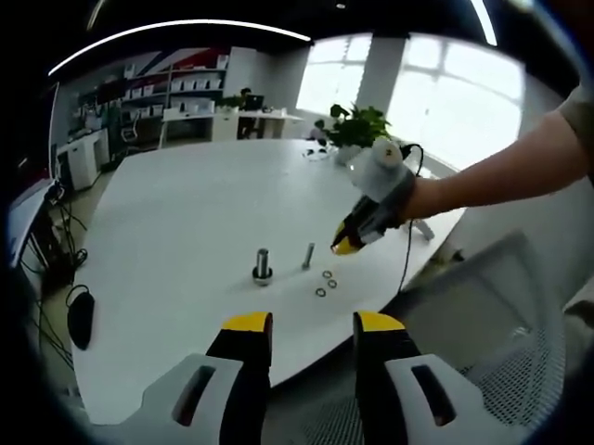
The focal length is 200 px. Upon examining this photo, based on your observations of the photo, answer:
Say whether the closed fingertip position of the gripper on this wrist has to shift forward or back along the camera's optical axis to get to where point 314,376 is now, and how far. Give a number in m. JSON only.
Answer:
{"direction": "forward", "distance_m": 0.092}

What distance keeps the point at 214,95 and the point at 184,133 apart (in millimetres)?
1231

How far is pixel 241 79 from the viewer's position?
3.807m

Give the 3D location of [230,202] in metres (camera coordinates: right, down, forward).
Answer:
(-0.220, -0.066, 0.513)

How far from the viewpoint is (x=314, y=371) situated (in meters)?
0.224

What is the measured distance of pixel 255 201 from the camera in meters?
0.541

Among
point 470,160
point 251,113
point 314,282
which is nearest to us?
point 314,282

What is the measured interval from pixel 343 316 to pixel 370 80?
3.048 m

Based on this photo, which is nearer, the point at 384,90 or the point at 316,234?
the point at 316,234

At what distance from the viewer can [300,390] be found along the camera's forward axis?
195 millimetres

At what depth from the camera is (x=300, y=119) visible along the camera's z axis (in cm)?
324.6

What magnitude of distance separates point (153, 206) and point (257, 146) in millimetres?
751

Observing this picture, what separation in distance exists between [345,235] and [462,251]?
234.2cm

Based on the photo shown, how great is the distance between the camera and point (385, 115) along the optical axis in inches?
89.07

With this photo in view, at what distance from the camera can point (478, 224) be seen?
163.8 centimetres

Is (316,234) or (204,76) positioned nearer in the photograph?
(316,234)

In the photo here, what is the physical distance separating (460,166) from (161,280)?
2.822 m

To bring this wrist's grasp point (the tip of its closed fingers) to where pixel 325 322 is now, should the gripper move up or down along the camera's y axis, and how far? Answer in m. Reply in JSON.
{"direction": "down", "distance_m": 0.104}

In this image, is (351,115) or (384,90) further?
(384,90)

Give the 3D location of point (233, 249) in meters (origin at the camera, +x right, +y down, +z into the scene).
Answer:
(-0.155, 0.048, 0.376)

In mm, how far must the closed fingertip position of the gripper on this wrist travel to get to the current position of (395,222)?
192

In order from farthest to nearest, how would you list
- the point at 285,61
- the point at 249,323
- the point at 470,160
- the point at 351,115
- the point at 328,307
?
the point at 285,61
the point at 470,160
the point at 351,115
the point at 328,307
the point at 249,323

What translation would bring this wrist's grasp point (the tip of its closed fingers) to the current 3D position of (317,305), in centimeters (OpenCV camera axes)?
(1.6, 8.3, 18.9)

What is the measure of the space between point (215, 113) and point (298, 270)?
3239 millimetres

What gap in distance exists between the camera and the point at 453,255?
6.043 feet

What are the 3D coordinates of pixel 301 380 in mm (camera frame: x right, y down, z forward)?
(-12, 213, 210)

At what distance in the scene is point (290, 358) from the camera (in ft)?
0.751
